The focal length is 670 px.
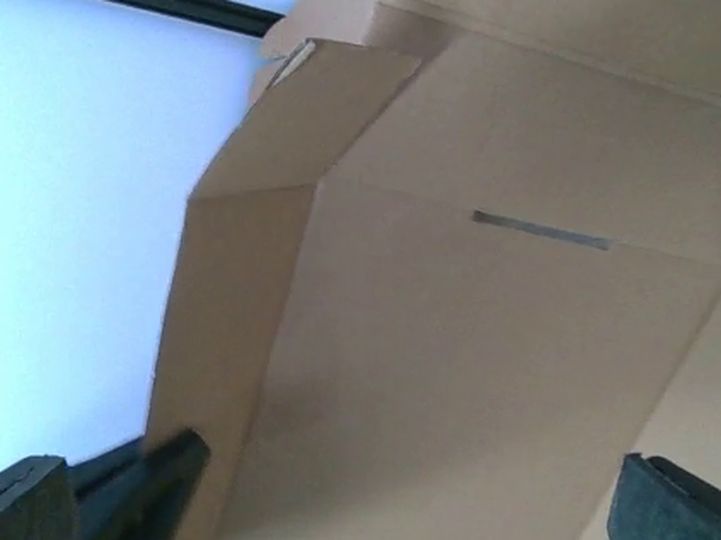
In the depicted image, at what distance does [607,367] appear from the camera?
0.964ft

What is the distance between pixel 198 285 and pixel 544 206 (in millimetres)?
130

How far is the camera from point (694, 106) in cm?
24.2

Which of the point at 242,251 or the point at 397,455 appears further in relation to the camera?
the point at 397,455

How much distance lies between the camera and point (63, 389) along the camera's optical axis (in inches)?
29.92

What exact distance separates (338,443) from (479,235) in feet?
0.349

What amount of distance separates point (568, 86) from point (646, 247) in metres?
0.082

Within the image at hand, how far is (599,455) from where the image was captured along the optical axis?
31.8 cm

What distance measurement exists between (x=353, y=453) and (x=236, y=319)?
93mm

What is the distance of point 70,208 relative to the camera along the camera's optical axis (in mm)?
782

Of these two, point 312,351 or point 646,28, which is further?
point 312,351

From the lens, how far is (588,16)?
204 millimetres

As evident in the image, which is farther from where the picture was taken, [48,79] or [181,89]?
[181,89]

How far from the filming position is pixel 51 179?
775mm

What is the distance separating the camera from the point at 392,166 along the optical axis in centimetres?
22.8

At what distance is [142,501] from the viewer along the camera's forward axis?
0.708 feet

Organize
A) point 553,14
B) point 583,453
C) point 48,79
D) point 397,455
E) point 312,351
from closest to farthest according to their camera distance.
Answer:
point 553,14
point 312,351
point 397,455
point 583,453
point 48,79

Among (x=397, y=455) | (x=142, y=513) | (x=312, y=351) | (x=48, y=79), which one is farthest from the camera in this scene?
(x=48, y=79)

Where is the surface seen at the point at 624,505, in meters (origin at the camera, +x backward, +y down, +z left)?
(-0.102, 0.035, -0.040)

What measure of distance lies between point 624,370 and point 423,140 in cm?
14.8

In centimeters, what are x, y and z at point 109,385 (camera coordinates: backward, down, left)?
(-78.3, 13.8, 29.9)

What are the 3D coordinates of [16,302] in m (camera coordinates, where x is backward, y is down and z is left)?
(-0.746, 0.037, 0.396)

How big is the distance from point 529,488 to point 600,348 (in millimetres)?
79
